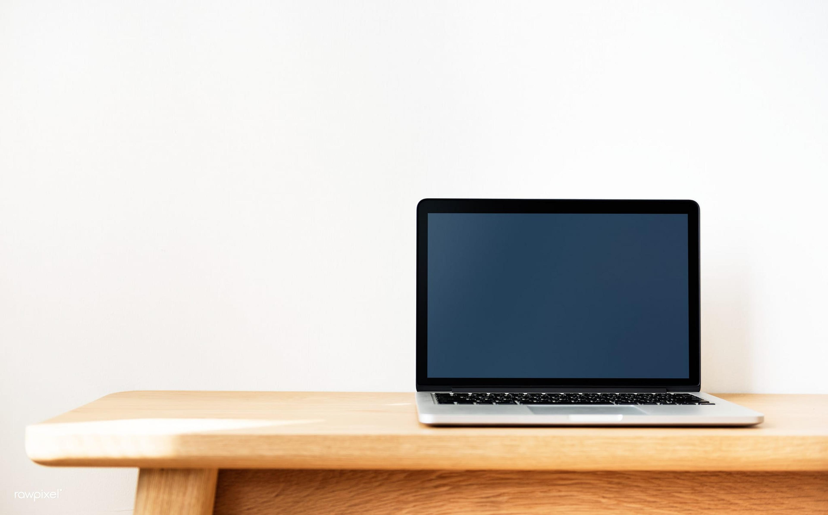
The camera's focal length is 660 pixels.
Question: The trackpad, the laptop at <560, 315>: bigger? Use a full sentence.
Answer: In the comparison of the trackpad and the laptop at <560, 315>, the larger is the laptop.

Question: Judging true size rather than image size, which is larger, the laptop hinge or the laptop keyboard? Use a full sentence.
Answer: Between the laptop hinge and the laptop keyboard, the physically larger object is the laptop keyboard.

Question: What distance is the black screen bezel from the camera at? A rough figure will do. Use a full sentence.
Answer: The black screen bezel is at a depth of 72 cm.

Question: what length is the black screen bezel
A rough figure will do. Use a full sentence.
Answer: In real life, the black screen bezel is about 30 cm long.

